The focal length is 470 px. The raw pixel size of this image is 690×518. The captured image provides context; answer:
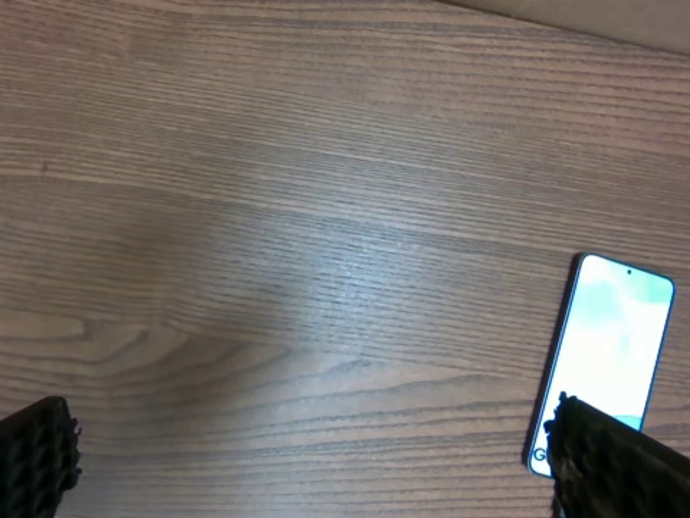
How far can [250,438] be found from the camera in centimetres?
30.0

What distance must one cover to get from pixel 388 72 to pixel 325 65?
0.146 feet

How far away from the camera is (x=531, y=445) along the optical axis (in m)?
0.334

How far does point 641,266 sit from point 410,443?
8.41 inches

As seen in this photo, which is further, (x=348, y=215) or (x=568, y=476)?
(x=348, y=215)

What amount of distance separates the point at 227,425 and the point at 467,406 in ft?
0.537

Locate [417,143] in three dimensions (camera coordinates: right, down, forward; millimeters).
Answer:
(49, -80, 331)

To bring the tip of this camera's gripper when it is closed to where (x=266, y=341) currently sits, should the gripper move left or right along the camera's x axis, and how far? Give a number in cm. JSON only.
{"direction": "left", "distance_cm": 4.2}

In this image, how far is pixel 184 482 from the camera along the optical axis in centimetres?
29.0

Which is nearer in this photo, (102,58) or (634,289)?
(102,58)

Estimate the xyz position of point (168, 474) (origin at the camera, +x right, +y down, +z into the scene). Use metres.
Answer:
(-0.113, 0.138, 0.288)

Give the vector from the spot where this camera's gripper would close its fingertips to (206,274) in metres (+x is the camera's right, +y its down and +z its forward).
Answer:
(-0.081, -0.024, 0.203)

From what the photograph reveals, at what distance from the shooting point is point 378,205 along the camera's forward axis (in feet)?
1.061

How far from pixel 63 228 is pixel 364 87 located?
220 millimetres

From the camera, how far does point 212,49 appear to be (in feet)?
0.998

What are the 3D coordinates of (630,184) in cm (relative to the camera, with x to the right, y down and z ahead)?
(20.8, -5.4, 36.2)

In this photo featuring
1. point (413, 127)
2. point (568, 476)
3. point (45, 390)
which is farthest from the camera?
point (413, 127)

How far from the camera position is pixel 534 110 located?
34.9 centimetres

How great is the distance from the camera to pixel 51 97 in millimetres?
282

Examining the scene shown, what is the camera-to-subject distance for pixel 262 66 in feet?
1.019

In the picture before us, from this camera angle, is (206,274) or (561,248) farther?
(561,248)

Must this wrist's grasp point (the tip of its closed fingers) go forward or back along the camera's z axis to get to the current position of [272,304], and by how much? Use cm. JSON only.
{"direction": "forward", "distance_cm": 21.1}

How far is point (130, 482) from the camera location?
0.929 ft

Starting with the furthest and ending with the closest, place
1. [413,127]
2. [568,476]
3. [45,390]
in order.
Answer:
1. [413,127]
2. [45,390]
3. [568,476]

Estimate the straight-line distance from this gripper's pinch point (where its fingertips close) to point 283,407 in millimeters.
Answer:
222

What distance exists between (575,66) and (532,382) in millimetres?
231

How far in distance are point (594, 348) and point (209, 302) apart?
0.268 metres
